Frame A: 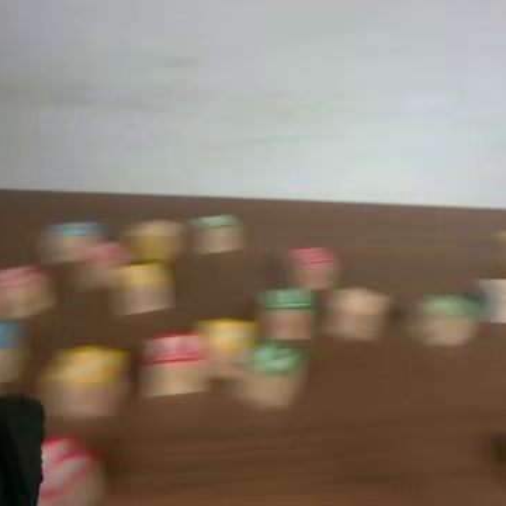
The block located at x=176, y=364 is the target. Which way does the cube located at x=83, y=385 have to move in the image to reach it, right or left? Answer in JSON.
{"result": "right"}
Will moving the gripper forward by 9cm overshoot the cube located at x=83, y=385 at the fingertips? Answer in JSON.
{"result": false}
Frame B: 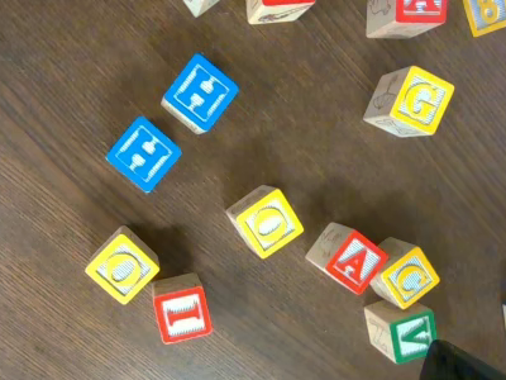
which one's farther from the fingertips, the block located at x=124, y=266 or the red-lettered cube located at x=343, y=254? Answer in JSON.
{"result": "red-lettered cube"}
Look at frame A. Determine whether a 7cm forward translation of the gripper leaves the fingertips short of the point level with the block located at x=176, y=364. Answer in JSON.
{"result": true}
